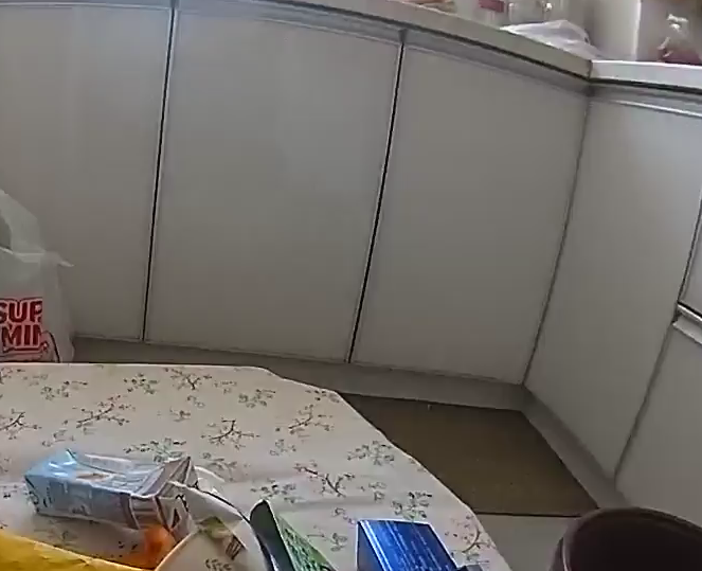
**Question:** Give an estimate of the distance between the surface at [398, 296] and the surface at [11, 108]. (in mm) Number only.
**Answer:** 794

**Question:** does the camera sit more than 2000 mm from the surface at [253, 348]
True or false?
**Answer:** False

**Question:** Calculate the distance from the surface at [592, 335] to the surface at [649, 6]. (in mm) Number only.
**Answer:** 906

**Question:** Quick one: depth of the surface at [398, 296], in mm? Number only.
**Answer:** 1272

